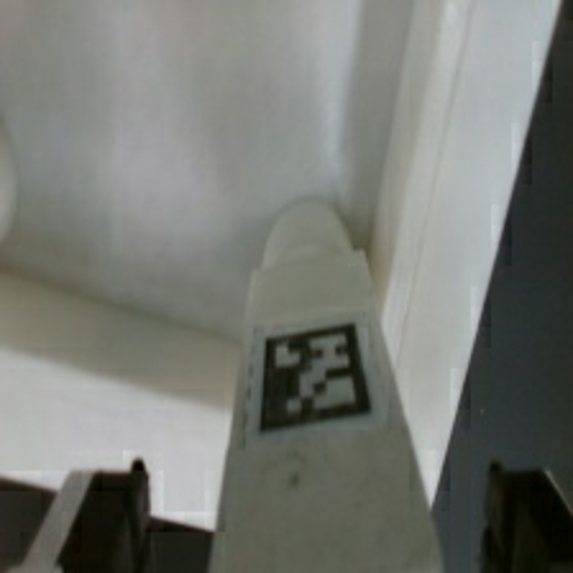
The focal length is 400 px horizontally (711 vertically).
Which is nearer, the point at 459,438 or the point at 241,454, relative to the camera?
the point at 241,454

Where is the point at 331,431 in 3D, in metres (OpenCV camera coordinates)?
(0.007, 0.015, 0.070)

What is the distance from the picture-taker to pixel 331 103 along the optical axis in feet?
0.412

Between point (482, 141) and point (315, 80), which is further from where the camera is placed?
point (315, 80)

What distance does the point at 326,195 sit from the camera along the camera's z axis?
0.132m

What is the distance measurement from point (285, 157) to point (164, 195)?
0.040 meters

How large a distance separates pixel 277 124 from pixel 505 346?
0.097m

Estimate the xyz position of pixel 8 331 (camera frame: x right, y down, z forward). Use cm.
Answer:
(-8.3, 0.8, 12.0)

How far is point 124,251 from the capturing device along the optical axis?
135 mm

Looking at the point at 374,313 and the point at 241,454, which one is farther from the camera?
the point at 374,313

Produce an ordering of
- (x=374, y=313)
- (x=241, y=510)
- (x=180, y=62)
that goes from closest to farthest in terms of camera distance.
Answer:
(x=241, y=510)
(x=374, y=313)
(x=180, y=62)

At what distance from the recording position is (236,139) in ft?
0.418

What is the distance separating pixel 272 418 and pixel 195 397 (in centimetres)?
5.5

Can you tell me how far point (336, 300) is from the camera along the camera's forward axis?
0.095m

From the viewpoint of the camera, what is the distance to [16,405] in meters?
0.119

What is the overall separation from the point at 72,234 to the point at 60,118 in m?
0.021

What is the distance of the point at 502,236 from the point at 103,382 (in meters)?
0.133

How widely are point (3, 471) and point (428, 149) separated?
0.136 m

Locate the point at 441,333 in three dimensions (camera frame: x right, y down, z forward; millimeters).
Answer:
(43, 8, 116)

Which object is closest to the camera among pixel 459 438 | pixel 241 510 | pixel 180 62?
pixel 241 510

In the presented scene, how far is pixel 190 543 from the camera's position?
0.172m

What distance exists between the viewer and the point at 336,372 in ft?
0.262

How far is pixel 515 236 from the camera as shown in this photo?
0.463ft
